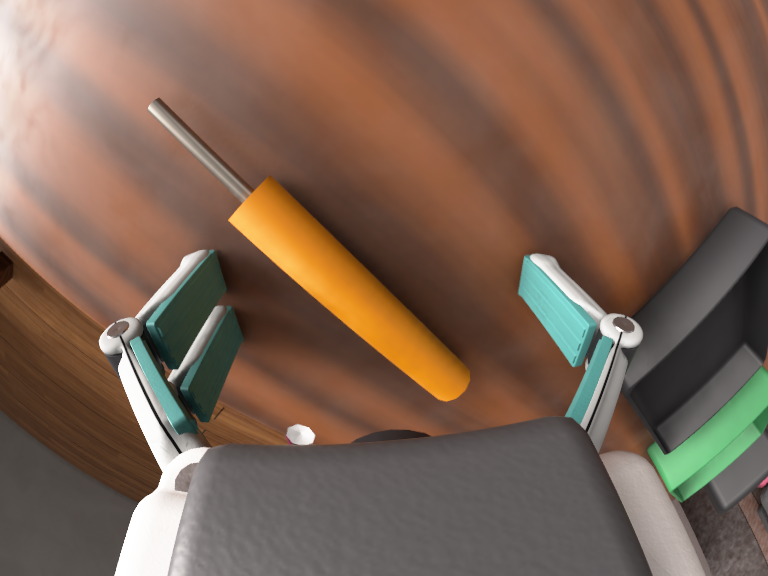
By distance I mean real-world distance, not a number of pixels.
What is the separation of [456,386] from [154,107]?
0.154 metres

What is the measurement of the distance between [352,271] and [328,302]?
1.3 cm

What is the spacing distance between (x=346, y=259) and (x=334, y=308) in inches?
0.68

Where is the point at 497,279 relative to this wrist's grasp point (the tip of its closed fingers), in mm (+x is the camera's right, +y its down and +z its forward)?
(50, -2, 2)

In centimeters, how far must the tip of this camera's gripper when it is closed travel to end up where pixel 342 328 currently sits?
2.5

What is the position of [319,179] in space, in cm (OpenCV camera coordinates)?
(-2.2, -3.7, 10.9)

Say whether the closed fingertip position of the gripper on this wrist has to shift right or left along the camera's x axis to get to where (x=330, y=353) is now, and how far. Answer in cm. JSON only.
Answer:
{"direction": "left", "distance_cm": 2.1}

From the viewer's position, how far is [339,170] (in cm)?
10.8

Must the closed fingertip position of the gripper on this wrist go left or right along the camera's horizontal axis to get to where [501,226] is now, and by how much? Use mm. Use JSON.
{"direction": "right", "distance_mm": 48}

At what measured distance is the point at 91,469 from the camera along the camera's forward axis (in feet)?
5.893

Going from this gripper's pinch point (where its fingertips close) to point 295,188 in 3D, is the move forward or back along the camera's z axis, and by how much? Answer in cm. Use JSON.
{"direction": "back", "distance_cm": 2.2}

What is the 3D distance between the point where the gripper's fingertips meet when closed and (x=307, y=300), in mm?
28

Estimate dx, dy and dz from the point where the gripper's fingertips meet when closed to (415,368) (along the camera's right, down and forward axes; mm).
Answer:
(16, 33, -2)

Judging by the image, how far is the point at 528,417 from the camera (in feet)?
0.622

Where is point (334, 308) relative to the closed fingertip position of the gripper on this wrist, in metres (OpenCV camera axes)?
(-0.013, 0.008, -0.018)

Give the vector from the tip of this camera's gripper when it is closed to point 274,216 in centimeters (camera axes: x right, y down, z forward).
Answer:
(-2.9, -2.0, -3.7)

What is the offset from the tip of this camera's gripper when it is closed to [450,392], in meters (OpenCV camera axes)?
(0.032, 0.046, 0.007)

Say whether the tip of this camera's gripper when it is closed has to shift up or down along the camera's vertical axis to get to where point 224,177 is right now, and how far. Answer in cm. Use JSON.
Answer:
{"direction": "up", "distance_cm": 3.3}

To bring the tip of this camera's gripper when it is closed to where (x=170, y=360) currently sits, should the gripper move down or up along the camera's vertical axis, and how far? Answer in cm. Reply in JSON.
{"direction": "down", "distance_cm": 2.3}

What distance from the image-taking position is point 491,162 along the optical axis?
109 millimetres
